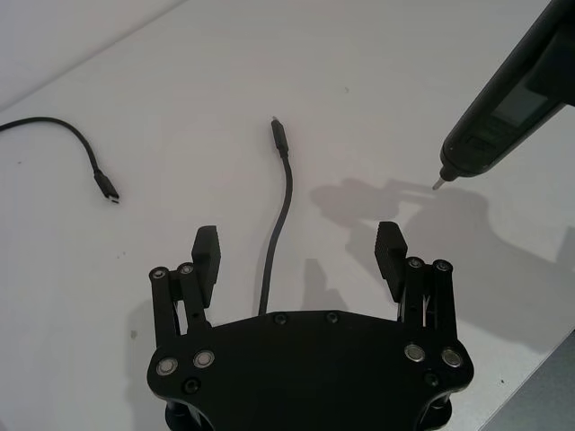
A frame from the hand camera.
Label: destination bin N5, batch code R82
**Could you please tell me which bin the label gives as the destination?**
Bin N5

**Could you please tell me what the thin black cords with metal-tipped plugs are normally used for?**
They are normally used to connect electronic devices for charging or transferring data.

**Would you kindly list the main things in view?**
Black gripper, black cables, pen-shaped tool, pale tabletop

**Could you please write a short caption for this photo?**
A black robotic gripper hovers over a pale surface with dark cables and a pen-shaped tool nearby.

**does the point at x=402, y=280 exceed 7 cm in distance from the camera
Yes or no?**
yes

